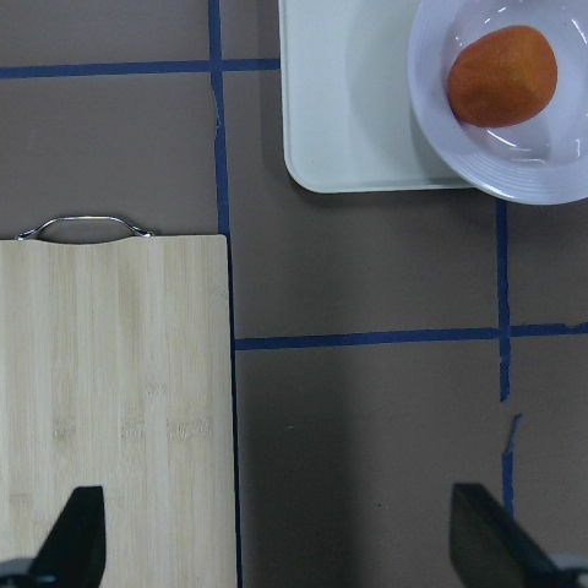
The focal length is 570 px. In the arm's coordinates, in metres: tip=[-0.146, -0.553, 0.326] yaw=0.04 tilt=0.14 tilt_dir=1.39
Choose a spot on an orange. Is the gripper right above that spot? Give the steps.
Orange: at (504, 74)
Where the gripper would land: (235, 372)
Offset right in the image ≈ 0.198 m
Offset up in the image ≈ 0.222 m
Image right, in the arm's axes = (cos(yaw), sin(yaw)) = (cos(0.04), sin(0.04)) = (0.999, 0.040)
Image up, in the arm's axes = (-sin(yaw), cos(yaw)) = (-0.040, 0.999)
Move = offset right × image right + offset up × image up = 0.198 × (0.999, 0.040) + 0.222 × (-0.040, 0.999) = (0.189, 0.230) m
Target = tip + move = (-0.146, -0.553) + (0.189, 0.230) = (0.043, -0.323) m
Length of the move = √(0.189² + 0.230²) = 0.298 m
Lined up (within 0.02 m)? 0.298 ≥ 0.02, so no
